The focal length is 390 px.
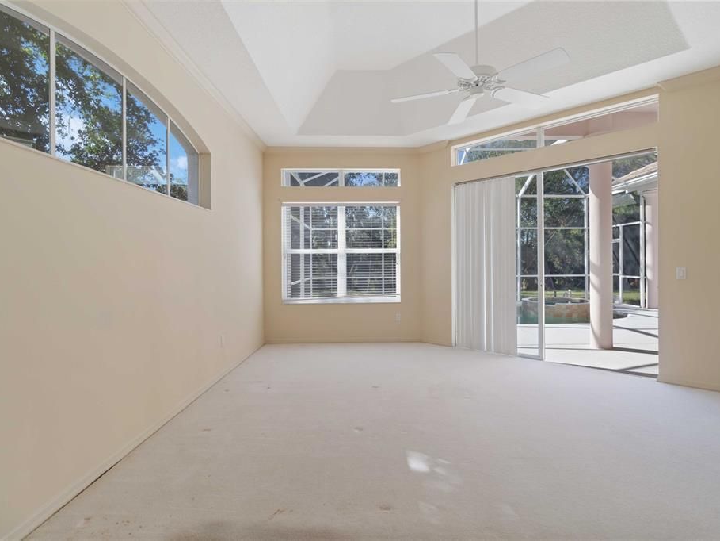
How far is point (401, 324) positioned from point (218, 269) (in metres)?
2.91

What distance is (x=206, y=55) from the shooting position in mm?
3181

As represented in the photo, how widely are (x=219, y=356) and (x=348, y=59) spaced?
3537 millimetres

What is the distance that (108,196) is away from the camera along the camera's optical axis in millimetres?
2374

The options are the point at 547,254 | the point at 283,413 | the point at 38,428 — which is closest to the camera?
the point at 38,428

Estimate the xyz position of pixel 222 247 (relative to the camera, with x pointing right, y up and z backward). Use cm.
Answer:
(-146, 25, -420)

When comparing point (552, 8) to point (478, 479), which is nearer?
point (478, 479)

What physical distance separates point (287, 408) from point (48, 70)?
2.67 meters

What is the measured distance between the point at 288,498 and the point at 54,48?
2.69 m

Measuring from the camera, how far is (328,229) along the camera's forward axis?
5.94 meters

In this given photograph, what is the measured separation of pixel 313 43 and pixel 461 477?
389 cm

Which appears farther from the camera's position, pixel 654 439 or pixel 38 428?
pixel 654 439

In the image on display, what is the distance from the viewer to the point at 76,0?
2165 millimetres

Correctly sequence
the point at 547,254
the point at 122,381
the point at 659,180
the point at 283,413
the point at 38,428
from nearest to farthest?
the point at 38,428 → the point at 122,381 → the point at 283,413 → the point at 659,180 → the point at 547,254

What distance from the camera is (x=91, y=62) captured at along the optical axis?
245 centimetres

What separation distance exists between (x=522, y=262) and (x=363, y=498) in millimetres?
3939

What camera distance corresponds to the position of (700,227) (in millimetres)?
3521

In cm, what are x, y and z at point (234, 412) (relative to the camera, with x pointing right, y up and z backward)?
(-100, -114, -315)

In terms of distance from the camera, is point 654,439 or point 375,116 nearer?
point 654,439

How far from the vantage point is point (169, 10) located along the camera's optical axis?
8.67ft

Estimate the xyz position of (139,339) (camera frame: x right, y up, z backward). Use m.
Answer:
(-1.49, -0.46, -2.68)

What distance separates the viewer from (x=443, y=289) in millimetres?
5572

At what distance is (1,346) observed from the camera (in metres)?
1.69
